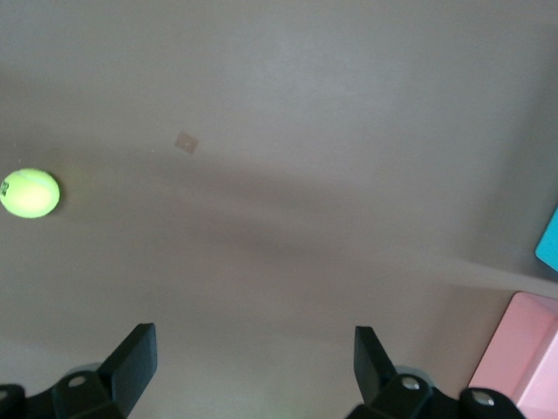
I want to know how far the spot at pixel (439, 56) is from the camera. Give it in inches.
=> Approximately 17.7 in.
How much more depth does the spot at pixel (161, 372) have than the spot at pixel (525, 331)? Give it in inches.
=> Approximately 3.7 in.
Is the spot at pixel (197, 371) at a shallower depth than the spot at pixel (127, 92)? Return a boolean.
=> False
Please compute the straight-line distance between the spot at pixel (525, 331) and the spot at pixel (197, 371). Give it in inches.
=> Approximately 20.7 in.
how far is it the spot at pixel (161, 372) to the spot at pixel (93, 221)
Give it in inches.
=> Approximately 11.3 in.
